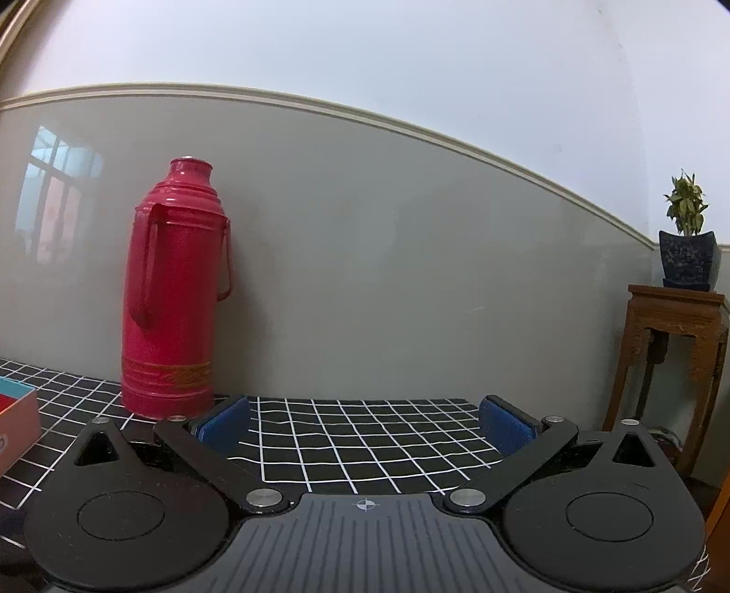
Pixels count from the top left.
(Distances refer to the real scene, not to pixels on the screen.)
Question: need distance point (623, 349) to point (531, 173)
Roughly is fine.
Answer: 54 cm

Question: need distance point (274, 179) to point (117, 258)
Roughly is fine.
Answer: 31 cm

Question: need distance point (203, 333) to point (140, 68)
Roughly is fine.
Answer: 57 cm

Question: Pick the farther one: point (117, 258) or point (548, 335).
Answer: point (548, 335)

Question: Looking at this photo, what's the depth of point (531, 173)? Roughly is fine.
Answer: 76 cm

